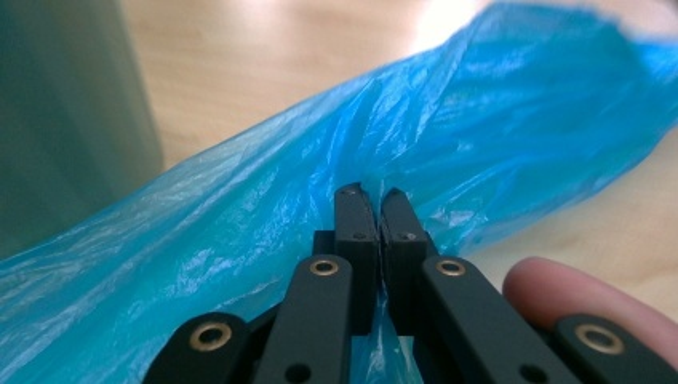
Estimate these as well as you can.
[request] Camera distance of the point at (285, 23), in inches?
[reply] 11 in
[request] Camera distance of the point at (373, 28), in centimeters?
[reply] 28 cm
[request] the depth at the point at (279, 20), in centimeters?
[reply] 28 cm
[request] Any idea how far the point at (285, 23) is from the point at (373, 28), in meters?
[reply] 0.07 m
